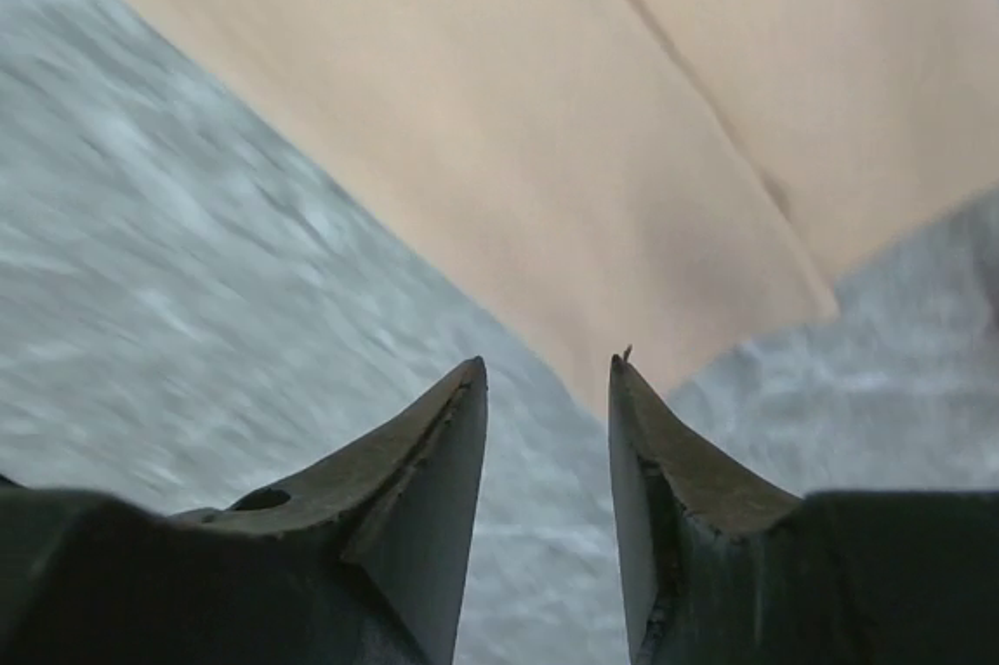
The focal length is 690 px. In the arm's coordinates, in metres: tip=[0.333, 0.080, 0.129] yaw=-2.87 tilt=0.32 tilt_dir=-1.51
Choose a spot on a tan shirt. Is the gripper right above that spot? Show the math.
Tan shirt: pixel (572, 105)
Where the gripper would land: (535, 170)
Gap right in the image: about 0.014 m
Gap up in the image: about 0.024 m
Image right, in the arm's axes = (cos(yaw), sin(yaw)) = (cos(-2.87), sin(-2.87)) = (-0.963, -0.268)
Image up, in the arm's axes = (-sin(yaw), cos(yaw)) = (0.268, -0.963)
Move = gap right * image right + gap up * image up = 0.014 * (-0.963, -0.268) + 0.024 * (0.268, -0.963) = (-0.007, -0.027) m
Target = tip + move = (0.333, 0.080) + (-0.007, -0.027) = (0.326, 0.053) m
Distance to move = sqrt((-0.007)^2 + (-0.027)^2) = 0.028 m
Lined up (within 0.02 m)? 0.028 >= 0.02, so no
